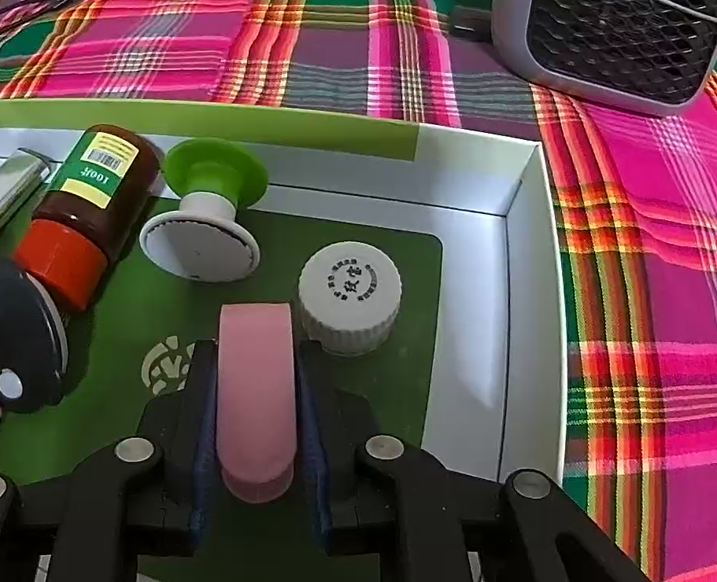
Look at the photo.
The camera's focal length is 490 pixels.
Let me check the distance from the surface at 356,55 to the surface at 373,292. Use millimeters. 137 mm
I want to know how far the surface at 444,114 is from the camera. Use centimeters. 18.9 cm
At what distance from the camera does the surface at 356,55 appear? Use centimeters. 20.6 cm
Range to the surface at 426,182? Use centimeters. 15.1 cm
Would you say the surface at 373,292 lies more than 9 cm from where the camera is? yep
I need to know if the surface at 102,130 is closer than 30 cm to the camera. yep
